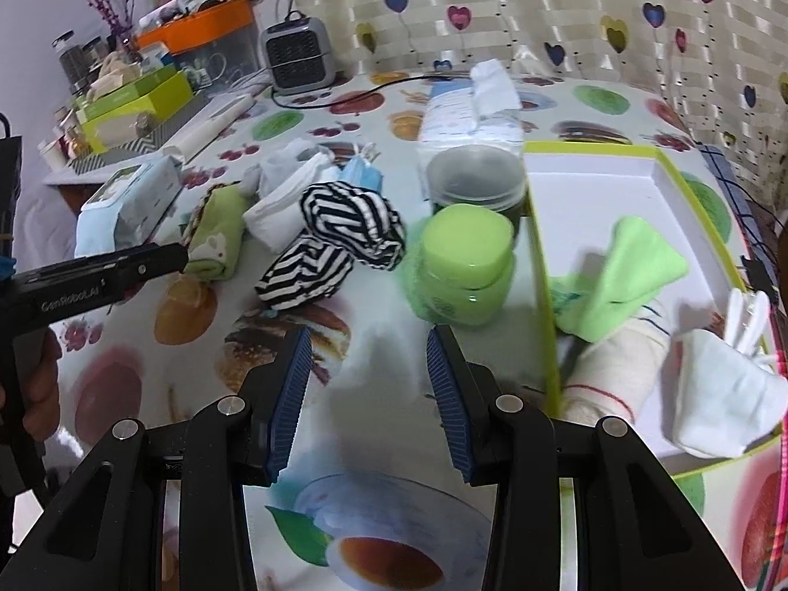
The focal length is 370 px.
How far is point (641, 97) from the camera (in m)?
0.391
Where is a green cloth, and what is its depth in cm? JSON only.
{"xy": [639, 264], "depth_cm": 14.1}
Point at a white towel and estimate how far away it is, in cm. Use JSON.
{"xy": [612, 379], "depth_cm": 12.5}
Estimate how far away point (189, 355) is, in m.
0.239
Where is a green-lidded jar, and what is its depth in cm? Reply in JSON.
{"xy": [468, 261], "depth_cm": 17.9}
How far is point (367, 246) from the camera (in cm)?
24.7
